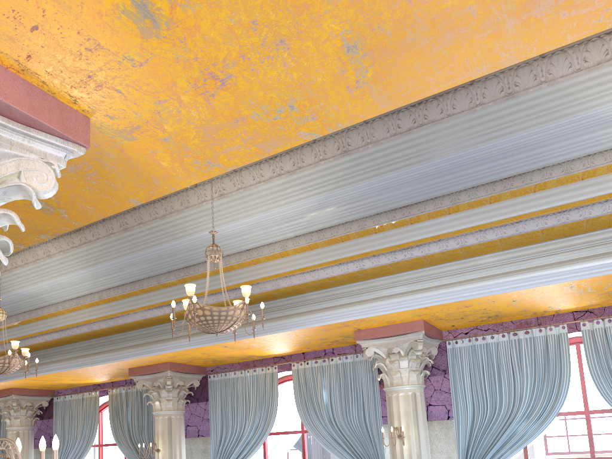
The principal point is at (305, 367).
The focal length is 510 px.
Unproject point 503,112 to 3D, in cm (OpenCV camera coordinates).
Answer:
(187, -241, 484)

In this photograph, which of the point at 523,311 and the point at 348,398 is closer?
the point at 523,311

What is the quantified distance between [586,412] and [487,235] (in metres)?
3.38

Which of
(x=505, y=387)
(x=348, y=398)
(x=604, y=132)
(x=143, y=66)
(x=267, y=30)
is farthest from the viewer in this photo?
(x=348, y=398)

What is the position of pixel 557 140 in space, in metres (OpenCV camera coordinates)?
(2.44, -2.21, 4.97)

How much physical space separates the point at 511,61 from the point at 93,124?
6.29ft

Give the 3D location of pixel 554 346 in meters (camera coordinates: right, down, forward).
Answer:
(3.49, -0.29, 7.20)

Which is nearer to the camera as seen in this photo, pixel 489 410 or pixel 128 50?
pixel 128 50

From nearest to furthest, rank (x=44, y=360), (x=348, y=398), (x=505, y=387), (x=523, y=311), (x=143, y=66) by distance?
1. (x=143, y=66)
2. (x=523, y=311)
3. (x=505, y=387)
4. (x=348, y=398)
5. (x=44, y=360)

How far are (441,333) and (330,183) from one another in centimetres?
329

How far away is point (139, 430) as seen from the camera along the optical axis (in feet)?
35.8

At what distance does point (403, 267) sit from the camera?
6573mm

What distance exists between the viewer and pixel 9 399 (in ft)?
39.0

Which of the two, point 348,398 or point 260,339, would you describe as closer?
point 260,339

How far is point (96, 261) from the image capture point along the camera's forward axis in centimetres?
765

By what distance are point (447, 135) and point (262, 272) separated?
2.90 m

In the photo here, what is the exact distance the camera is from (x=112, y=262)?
7.59 m

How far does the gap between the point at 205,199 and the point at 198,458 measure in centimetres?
552

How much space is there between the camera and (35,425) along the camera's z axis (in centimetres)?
1286

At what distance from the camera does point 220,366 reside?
1017cm

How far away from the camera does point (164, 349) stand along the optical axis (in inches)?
334

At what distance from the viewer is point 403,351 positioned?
7453mm

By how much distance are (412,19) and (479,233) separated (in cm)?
413
